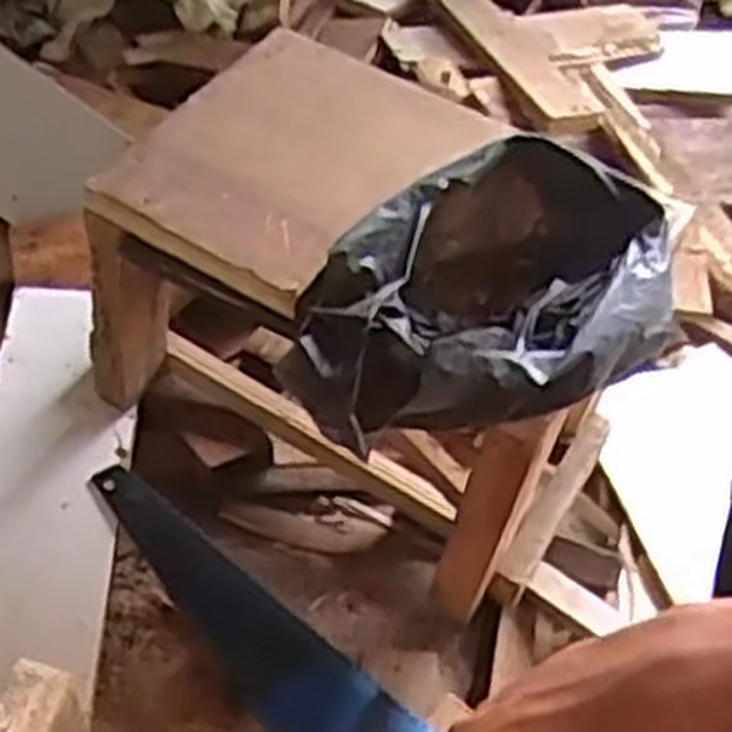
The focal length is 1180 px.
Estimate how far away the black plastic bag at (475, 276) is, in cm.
65.2
